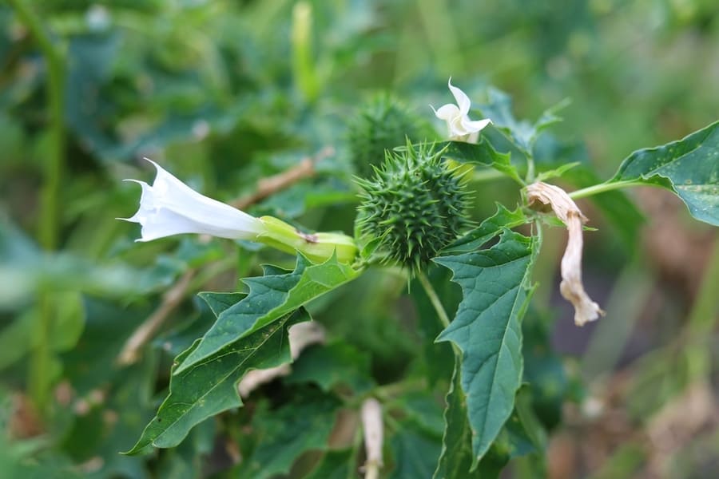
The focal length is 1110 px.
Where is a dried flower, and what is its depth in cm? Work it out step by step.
Position in the image: (571, 250)
Edges: (550, 184), (589, 320)
Span in pixels = √((589 - 550)² + (320 - 184)²) = 141 px
True span ≈ 4.2 cm
Depth = focal length · true span / span in pixels = 1110 · 4.2 / 141 = 33.1 cm
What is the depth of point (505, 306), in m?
0.34
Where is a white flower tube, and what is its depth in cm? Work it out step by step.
Position in the image: (225, 222)
Edges: (126, 180), (356, 254)
Span in pixels = √((356 - 126)² + (254 - 180)²) = 242 px
True span ≈ 7.8 cm
Depth = focal length · true span / span in pixels = 1110 · 7.8 / 242 = 35.8 cm
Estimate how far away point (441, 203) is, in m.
0.37
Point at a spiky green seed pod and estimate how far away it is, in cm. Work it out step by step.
Position in the image: (412, 207)
Edges: (396, 263), (431, 146)
Span in pixels = √((431 - 396)² + (263 - 146)²) = 122 px
True span ≈ 4.0 cm
Depth = focal length · true span / span in pixels = 1110 · 4.0 / 122 = 36.4 cm
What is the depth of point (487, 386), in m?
0.32
